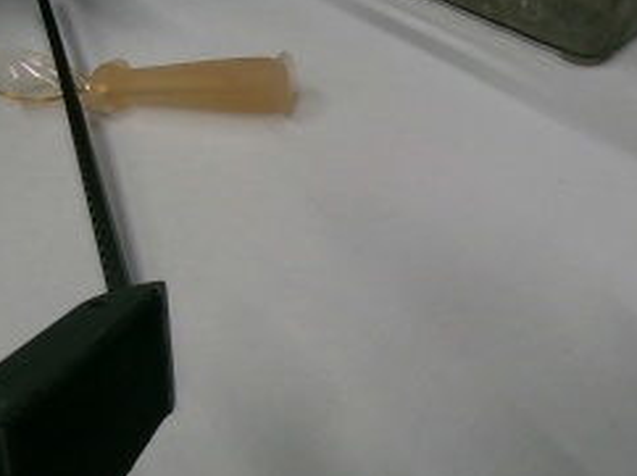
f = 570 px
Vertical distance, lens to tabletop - 126 millimetres
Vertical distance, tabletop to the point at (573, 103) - 0 millimetres
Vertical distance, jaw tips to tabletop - 34 millimetres
